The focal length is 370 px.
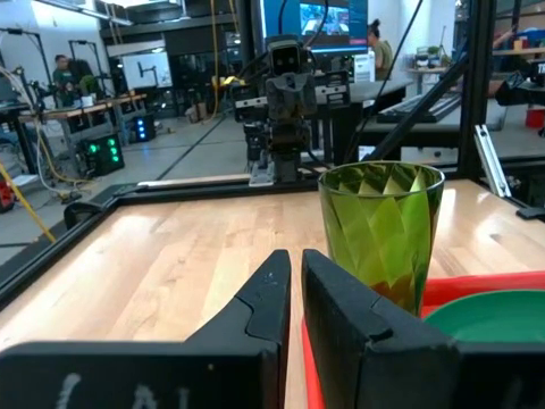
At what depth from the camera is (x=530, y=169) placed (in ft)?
2.364

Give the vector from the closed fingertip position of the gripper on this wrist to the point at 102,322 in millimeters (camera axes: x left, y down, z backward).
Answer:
(195, 110, -289)

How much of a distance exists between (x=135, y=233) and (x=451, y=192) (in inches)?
22.18

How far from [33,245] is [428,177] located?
319.1 cm

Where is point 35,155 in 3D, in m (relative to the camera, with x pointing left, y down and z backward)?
(2.752, -0.574, -4.158)

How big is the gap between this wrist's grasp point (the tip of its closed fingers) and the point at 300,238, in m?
0.448

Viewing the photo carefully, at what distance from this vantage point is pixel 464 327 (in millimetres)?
306

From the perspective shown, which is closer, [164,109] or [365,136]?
[365,136]

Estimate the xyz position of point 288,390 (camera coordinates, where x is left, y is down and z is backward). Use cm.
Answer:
(-1.3, 14.7, -29.0)

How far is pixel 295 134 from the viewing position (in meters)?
0.714

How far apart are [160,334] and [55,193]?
163.08 inches

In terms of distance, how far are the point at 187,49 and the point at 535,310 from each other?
5.323m

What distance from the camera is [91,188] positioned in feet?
12.493

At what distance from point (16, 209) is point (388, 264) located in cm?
429.3

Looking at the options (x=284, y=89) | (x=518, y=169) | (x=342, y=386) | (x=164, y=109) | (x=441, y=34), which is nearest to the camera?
(x=342, y=386)

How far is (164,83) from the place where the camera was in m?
5.058

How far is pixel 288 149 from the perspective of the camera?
0.746 meters

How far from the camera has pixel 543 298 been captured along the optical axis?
0.316 meters

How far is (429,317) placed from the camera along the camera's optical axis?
0.986ft

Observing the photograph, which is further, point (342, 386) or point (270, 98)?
point (270, 98)

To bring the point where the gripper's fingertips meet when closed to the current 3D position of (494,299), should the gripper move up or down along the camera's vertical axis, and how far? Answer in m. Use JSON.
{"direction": "down", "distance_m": 0.061}

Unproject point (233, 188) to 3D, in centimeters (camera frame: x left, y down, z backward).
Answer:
(8.2, -3.4, -76.6)

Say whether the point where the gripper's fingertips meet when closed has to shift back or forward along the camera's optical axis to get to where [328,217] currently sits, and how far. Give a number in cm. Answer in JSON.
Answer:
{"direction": "forward", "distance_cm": 16.3}

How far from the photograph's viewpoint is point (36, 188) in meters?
4.135

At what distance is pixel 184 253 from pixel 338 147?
59.0 centimetres

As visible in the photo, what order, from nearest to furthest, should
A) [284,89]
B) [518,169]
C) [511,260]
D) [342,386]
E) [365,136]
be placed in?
[342,386], [511,260], [284,89], [518,169], [365,136]

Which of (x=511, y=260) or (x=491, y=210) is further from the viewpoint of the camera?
(x=491, y=210)
